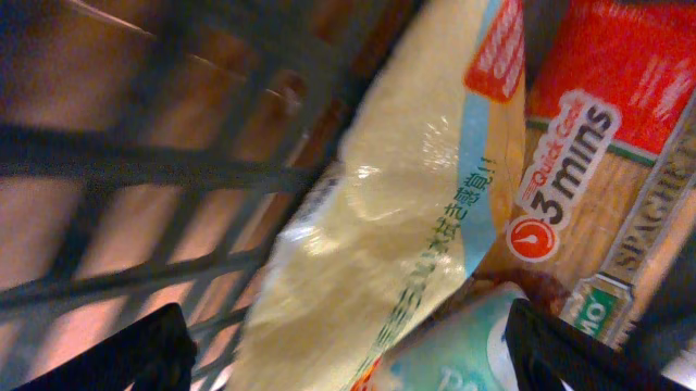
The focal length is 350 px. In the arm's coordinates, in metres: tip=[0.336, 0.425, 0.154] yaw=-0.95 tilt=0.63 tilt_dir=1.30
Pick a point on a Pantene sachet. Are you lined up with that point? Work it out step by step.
Pantene sachet: pixel (393, 231)
Where the gripper would land if lowered straight down: (382, 295)
Error right in the image ≈ 0.003 m
Error up in the image ≈ 0.023 m
Image right, in the arm's axes = (cos(yaw), sin(yaw)) = (cos(-0.95), sin(-0.95)) = (0.582, -0.813)
Image up, in the arm's axes = (-sin(yaw), cos(yaw)) = (0.813, 0.582)
Move = error right × image right + error up × image up = 0.003 × (0.582, -0.813) + 0.023 × (0.813, 0.582) = (0.020, 0.011) m
Target = tip + move = (0.336, 0.425) + (0.020, 0.011) = (0.356, 0.436) m
Distance to move = √(0.020² + 0.011²) = 0.023 m
Lined up (within 0.02 m)? 0.023 ≥ 0.02, so no
